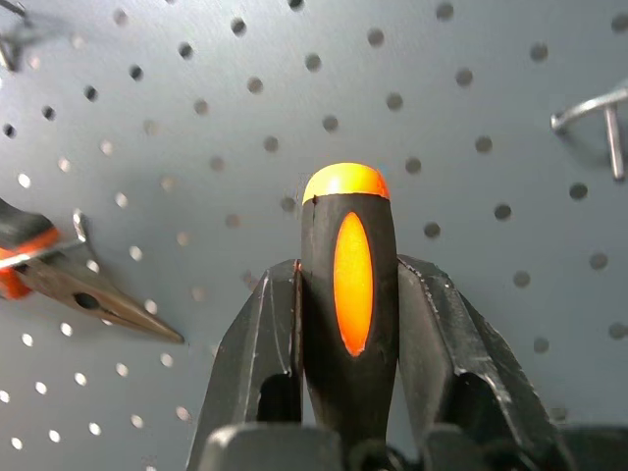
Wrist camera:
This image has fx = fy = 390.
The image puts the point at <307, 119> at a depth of 14.8 cm.
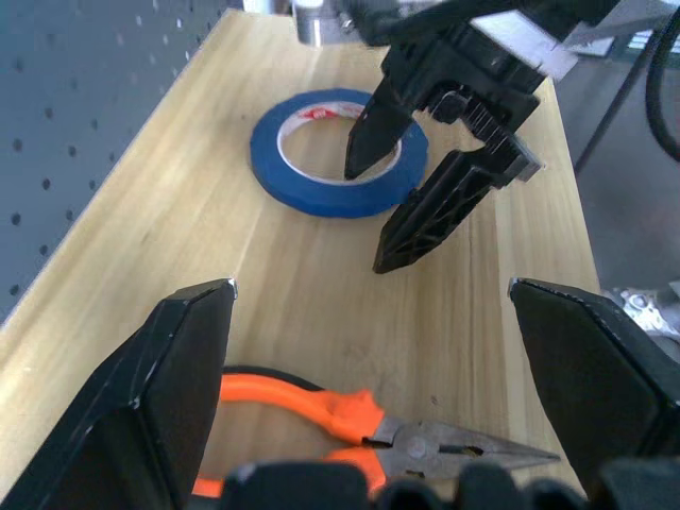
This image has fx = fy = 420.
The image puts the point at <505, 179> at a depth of 16.6 cm.
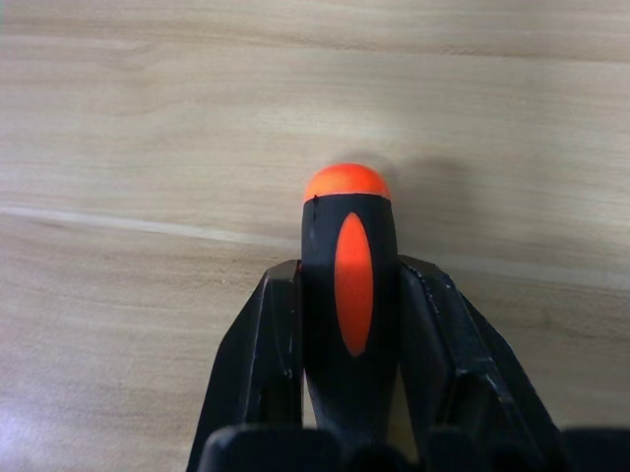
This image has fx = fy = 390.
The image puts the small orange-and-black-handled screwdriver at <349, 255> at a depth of 8.7 cm.
